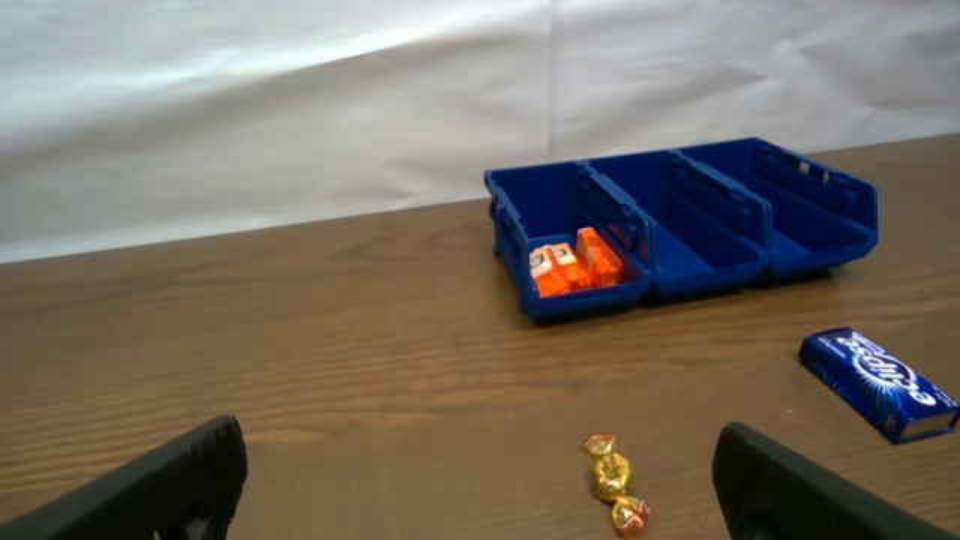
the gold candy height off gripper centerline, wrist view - Down: 6 in
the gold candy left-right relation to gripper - Right
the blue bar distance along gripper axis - 7 in
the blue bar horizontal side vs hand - Right
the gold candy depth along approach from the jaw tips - 5 in
